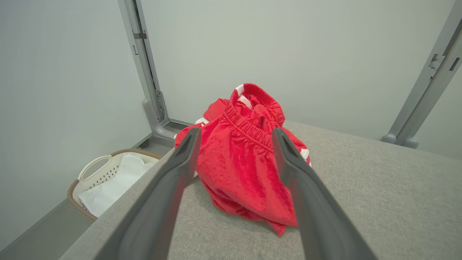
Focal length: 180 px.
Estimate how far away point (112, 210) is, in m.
0.24
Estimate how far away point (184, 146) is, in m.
0.09
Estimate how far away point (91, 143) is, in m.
0.58
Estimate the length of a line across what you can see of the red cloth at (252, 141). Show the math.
Actual span ≈ 18.8 cm
Opposite edges: (244, 217), (259, 87)
Apparent span = √((259 − 244)² + (217 − 87)²) = 131 px
